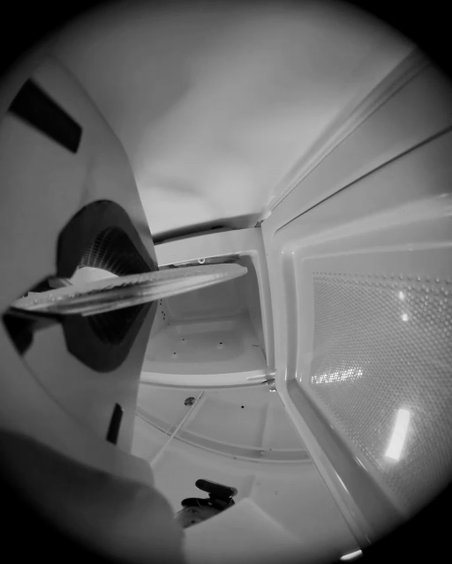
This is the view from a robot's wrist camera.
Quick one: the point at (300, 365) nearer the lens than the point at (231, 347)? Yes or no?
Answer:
yes
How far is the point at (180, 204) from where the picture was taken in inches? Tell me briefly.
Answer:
I'd estimate 4.7 inches.
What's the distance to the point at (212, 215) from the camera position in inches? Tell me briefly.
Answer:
Somewhere near 6.1 inches.
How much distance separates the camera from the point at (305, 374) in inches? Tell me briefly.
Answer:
Its depth is about 4.1 inches.
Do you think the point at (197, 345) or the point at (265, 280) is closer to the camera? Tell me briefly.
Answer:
The point at (265, 280).
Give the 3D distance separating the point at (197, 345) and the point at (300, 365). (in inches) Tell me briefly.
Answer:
I'd say 10.0 inches.
